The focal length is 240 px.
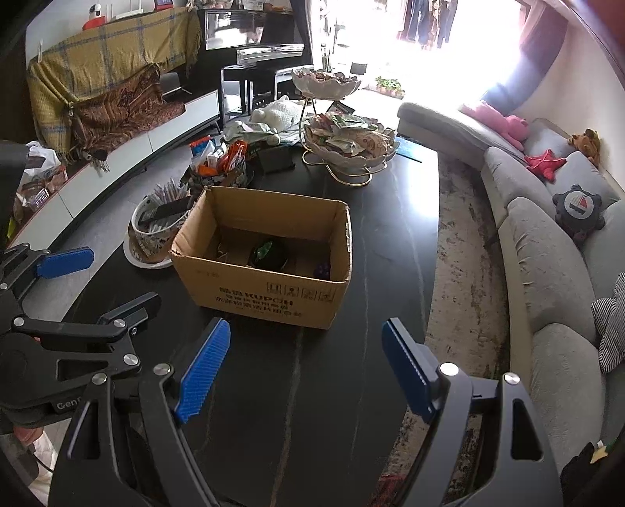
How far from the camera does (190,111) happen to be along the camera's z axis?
4.229 feet

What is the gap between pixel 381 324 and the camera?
402 mm

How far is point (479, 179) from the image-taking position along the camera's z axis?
1508 mm

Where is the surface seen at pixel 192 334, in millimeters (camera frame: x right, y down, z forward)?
(-195, 138, 364)

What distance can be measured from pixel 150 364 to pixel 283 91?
2621mm

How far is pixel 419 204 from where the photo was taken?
626 millimetres

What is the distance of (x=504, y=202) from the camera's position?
0.94 metres

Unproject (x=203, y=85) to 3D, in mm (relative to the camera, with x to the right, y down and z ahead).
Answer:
(-791, -1307, 1397)

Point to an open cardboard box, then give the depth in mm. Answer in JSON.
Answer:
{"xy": [274, 296], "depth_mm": 311}

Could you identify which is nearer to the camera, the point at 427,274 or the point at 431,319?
the point at 427,274

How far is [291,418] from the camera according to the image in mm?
296

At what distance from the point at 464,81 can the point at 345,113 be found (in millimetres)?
2812

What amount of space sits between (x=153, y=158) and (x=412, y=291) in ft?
5.19

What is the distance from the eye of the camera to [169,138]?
1.26m

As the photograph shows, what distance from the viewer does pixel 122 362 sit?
7.8 cm

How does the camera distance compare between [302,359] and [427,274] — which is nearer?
[302,359]

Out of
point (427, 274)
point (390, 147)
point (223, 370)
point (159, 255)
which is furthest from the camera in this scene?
point (390, 147)

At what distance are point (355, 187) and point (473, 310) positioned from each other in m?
0.78
